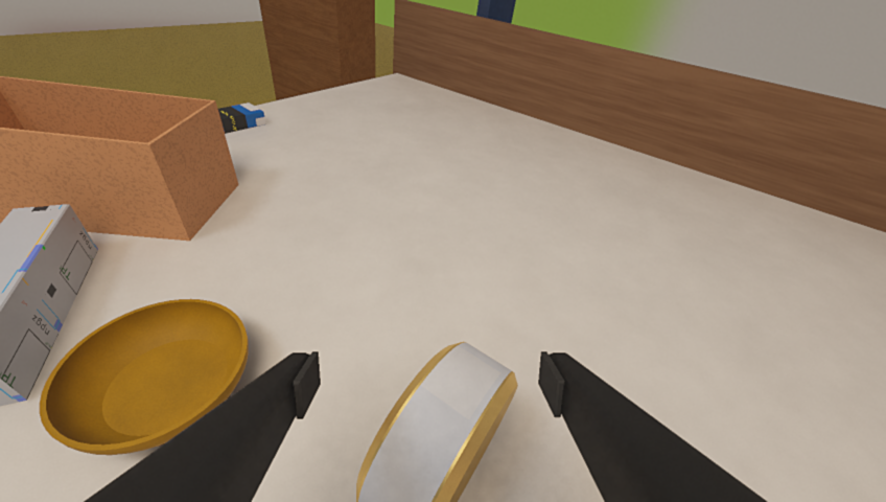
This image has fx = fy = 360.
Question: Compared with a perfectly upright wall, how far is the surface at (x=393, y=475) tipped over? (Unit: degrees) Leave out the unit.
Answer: 41

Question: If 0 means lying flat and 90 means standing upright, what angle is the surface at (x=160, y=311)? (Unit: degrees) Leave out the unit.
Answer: 80

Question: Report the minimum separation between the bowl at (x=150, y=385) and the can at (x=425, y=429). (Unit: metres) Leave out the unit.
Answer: 0.089

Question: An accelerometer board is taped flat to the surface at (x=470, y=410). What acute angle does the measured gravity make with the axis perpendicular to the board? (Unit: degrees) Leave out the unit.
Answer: 6

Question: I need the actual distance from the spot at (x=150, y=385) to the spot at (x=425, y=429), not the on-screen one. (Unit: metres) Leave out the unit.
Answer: 0.177

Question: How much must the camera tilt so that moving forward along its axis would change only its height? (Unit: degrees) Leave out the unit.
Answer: 50

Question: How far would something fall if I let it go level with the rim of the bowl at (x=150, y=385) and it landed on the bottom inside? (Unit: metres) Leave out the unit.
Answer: 0.021

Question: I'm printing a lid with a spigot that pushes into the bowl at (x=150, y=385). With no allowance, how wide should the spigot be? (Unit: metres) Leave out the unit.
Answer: 0.085

